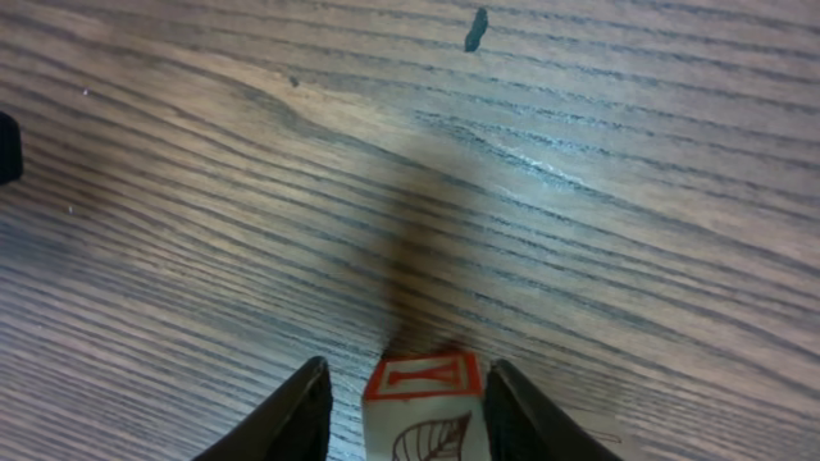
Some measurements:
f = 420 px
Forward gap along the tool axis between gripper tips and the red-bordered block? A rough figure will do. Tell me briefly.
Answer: Around 1 centimetre to go.
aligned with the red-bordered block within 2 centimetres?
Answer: Yep.
